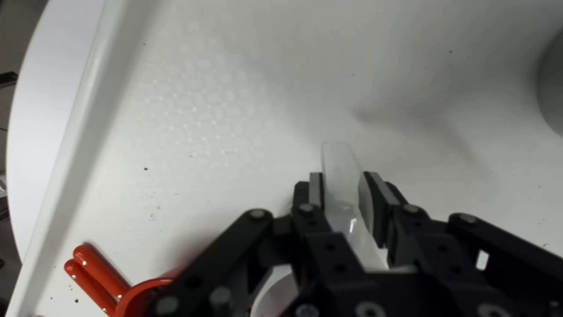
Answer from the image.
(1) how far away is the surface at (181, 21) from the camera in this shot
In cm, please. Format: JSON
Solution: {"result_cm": 21.0}
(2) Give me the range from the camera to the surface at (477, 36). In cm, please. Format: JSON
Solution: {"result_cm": 18.5}
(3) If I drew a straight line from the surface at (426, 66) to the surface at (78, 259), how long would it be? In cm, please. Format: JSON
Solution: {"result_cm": 35.5}
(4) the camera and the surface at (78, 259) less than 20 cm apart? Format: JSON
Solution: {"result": false}
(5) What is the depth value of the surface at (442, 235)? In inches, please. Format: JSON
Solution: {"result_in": 4.1}
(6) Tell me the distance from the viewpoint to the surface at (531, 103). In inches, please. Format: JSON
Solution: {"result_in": 7.7}
